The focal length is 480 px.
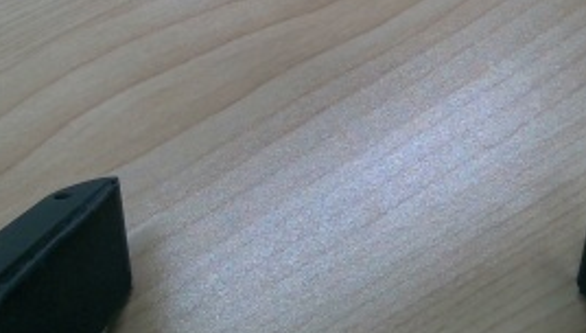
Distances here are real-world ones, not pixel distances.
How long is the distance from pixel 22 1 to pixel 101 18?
25mm

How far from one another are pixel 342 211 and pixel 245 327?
32 mm

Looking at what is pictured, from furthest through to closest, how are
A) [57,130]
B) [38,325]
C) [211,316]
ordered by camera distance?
1. [57,130]
2. [211,316]
3. [38,325]

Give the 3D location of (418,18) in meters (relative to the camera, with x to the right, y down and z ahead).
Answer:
(0.035, -0.041, 0.129)

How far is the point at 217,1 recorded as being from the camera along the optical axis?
0.441 ft

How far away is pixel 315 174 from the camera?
10.9 centimetres

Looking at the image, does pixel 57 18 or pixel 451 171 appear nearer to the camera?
pixel 451 171

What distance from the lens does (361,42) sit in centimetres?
12.6

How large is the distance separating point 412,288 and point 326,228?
0.022m

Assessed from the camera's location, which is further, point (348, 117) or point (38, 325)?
point (348, 117)

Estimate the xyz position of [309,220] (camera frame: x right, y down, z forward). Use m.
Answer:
(0.004, 0.012, 0.105)

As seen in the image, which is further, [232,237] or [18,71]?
[18,71]

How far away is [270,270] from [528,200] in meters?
0.060

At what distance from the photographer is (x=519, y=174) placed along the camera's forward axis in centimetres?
10.7

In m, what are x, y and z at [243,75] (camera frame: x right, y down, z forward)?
(-0.012, -0.023, 0.123)

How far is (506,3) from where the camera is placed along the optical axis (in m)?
0.130

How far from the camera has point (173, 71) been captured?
12.4cm

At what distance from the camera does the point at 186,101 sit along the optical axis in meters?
0.120

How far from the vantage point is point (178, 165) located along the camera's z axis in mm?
112

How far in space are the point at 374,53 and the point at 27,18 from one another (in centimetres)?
9.6

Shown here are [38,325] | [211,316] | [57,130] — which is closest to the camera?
[38,325]

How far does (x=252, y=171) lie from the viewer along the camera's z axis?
111 mm
